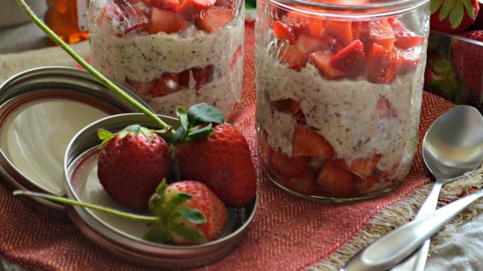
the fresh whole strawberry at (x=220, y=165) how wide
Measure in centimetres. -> 3.9 cm
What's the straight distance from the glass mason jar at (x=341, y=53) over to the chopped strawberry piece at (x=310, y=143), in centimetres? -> 4.8 cm
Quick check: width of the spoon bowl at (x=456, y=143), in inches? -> 1.3 in
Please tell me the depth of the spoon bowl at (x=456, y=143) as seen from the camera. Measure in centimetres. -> 59.2 cm
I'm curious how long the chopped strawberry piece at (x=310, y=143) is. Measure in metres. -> 0.022 m
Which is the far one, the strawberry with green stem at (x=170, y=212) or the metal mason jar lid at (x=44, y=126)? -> the metal mason jar lid
